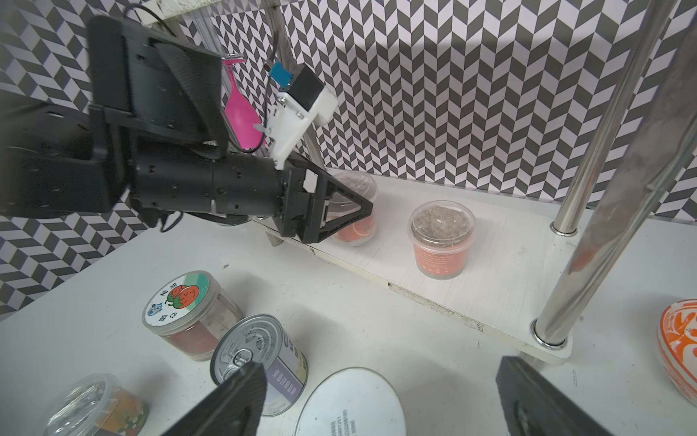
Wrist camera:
What's the camera depth reading for the point at (x=86, y=166) in centimetres?
Answer:
15.9
closer one? the point at (x=257, y=270) / the point at (x=166, y=386)
Answer:
point at (x=166, y=386)
Distance from the point at (x=543, y=17) to the point at (x=341, y=166) in centimetres?
Answer:
48.0
Is the point at (x=543, y=17) set back farther from the camera than the point at (x=638, y=405)? Yes or no?
Answer:
yes
State how much farther from the camera the point at (x=341, y=166) is than the point at (x=231, y=255). Answer in centimetres.
Answer:
21.0
Work out how far the point at (x=638, y=405) is from the point at (x=166, y=386). Answer in centimetres.
Answer:
53.1
If you measured straight from the point at (x=86, y=166) to the point at (x=257, y=270) with a ruler, what would you get in centimetres?
Answer:
29.8
